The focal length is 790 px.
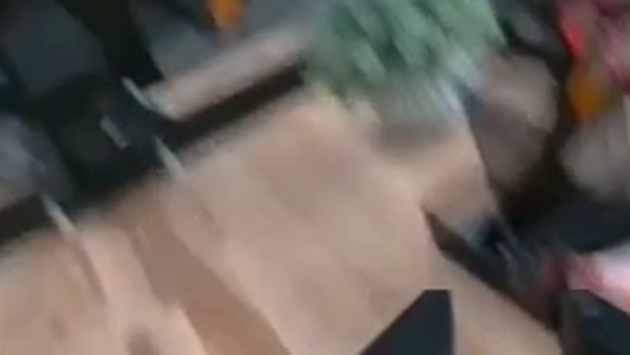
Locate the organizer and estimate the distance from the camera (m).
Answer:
(626, 232), 0.440 m

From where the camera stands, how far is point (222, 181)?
70.9 centimetres

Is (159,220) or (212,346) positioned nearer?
(212,346)

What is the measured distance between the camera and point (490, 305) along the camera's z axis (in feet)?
1.507

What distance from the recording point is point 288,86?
81.7 centimetres

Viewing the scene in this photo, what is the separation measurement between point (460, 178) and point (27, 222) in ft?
1.315

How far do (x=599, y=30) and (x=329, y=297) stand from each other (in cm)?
24.5

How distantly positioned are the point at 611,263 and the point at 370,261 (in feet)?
0.563

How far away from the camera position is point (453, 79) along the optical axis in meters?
0.602

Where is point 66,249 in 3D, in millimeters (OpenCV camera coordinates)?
(-205, 61, 706)

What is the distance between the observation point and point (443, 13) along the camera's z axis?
0.590 m

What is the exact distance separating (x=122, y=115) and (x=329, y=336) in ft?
1.267

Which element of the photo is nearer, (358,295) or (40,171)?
(358,295)

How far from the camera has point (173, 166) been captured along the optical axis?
75.9cm

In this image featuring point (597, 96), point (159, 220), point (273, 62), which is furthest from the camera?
point (273, 62)

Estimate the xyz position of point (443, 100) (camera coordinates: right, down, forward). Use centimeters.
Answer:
(10.3, -6.1, 61.6)

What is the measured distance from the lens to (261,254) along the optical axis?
59.3 cm

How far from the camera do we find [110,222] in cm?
72.1
